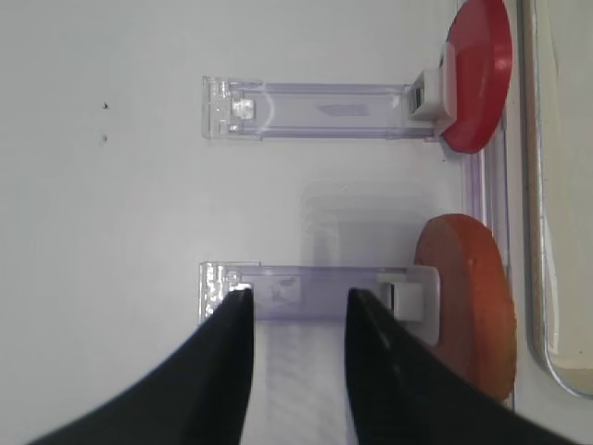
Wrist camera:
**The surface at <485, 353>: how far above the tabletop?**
Around 9.6 cm

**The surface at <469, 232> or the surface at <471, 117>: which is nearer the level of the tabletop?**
The surface at <471, 117>

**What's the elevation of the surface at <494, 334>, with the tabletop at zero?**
Around 9.8 cm

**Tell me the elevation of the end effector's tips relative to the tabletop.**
Around 16.0 cm

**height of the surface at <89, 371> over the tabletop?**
Around 0.0 cm

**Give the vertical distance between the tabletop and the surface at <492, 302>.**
Around 9.7 cm

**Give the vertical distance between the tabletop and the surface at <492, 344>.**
Around 9.7 cm

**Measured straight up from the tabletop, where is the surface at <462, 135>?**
Around 4.3 cm

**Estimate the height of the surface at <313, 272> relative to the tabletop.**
Around 0.0 cm

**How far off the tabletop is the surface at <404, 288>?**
Around 4.3 cm

